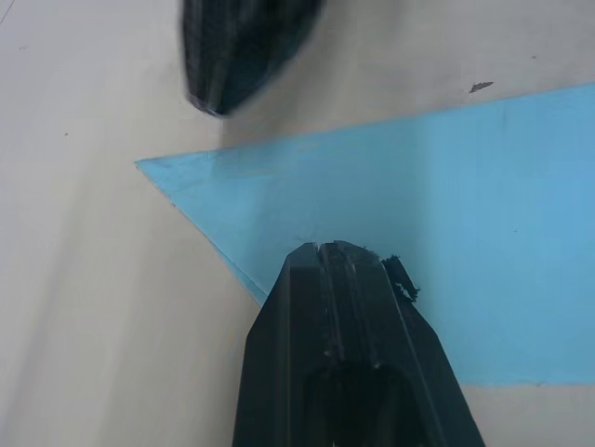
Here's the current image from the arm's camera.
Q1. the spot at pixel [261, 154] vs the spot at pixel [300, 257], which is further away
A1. spot at pixel [261, 154]

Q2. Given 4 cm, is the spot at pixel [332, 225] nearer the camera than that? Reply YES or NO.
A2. NO

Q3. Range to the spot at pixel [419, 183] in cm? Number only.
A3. 10.0

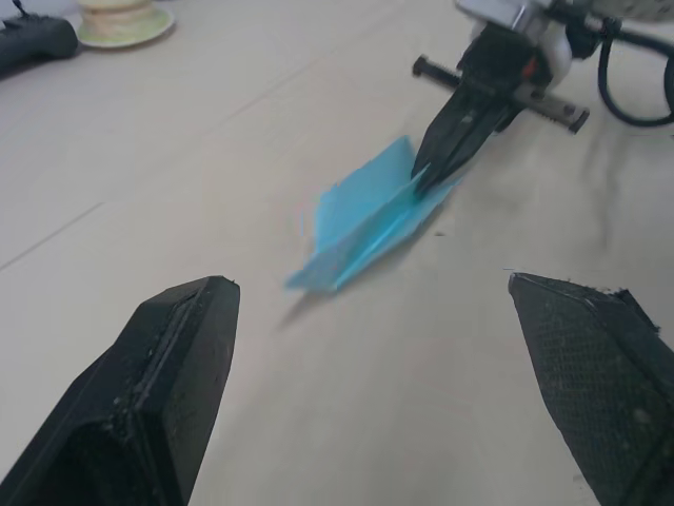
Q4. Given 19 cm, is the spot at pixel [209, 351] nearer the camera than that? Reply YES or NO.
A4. YES

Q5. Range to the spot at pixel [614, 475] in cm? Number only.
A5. 6.5

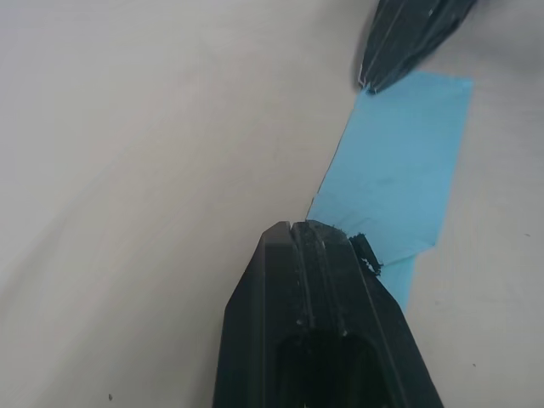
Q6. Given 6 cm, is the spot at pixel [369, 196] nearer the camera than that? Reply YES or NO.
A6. NO

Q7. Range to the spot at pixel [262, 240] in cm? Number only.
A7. 7.5

